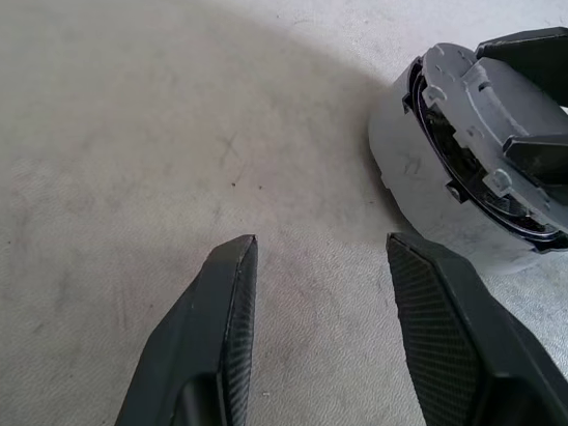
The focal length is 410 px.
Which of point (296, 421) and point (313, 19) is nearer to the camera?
point (296, 421)

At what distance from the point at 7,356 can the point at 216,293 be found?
4.6cm

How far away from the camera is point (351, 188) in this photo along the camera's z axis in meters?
0.150

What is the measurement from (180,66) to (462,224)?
0.360 ft

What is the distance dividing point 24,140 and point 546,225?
0.151 m

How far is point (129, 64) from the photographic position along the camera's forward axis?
133 mm

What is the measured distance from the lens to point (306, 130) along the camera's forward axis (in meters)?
0.154

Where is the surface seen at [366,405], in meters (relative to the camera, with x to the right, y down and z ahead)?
(0.022, 0.052, 0.110)

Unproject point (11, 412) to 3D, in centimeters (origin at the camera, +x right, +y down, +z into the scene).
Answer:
(-5.4, 4.0, 8.0)

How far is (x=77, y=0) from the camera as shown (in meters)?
0.136

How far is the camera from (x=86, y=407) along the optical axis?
0.278ft

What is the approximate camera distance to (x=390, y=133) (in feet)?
0.484

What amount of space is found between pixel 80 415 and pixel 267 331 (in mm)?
47

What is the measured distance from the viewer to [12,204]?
9.8cm

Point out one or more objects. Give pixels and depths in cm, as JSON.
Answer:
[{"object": "motor housing", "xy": [397, 157], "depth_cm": 14.4}]

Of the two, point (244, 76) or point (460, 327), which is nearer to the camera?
point (460, 327)

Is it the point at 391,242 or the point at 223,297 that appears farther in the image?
the point at 391,242

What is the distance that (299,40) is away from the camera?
0.581ft
